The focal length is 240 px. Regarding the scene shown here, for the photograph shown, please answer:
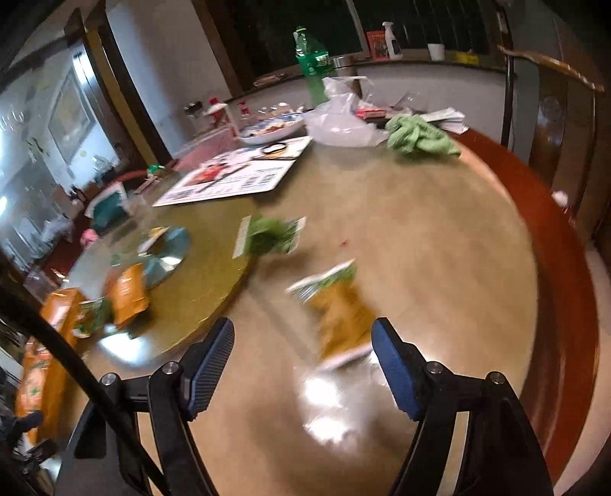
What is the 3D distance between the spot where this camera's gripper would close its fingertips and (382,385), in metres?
0.081

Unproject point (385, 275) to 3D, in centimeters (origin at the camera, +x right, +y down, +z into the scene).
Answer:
(7.6, 1.6, 20.8)

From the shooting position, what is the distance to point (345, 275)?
6.77 inches

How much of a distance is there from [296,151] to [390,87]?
1.135m

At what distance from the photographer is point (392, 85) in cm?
101.4

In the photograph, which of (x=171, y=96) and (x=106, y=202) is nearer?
(x=106, y=202)

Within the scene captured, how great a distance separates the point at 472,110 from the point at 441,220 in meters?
1.388

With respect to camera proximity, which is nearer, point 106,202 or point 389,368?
point 389,368

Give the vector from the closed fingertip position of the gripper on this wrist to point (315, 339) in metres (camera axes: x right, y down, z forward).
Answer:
(0.009, 0.031, 0.058)

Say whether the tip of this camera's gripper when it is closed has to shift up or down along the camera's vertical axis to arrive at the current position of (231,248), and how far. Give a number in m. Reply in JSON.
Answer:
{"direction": "up", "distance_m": 0.048}

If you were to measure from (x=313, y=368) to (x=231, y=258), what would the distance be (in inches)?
6.01

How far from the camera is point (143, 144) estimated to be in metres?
1.339

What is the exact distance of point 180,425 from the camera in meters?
0.045

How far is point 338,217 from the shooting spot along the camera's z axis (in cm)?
27.9

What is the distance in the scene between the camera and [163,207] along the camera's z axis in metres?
0.438

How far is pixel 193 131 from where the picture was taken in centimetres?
154.9

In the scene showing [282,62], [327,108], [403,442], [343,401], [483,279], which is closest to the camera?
[403,442]

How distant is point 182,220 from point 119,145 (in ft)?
5.329

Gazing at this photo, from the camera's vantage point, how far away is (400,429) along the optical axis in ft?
0.388

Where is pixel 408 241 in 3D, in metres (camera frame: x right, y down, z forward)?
(0.109, -0.017, 0.225)

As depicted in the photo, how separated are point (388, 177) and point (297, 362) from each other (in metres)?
0.270

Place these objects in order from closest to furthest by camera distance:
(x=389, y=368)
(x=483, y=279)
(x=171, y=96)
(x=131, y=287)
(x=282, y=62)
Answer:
1. (x=389, y=368)
2. (x=483, y=279)
3. (x=131, y=287)
4. (x=282, y=62)
5. (x=171, y=96)

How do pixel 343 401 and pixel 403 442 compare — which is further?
pixel 343 401

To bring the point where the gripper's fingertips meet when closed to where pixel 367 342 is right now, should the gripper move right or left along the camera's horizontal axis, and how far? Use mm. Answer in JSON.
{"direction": "right", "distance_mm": 40}

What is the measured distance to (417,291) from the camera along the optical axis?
186 mm

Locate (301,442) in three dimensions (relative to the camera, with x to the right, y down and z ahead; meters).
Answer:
(-0.001, 0.133, 0.132)

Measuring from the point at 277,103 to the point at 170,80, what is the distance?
94.8 cm
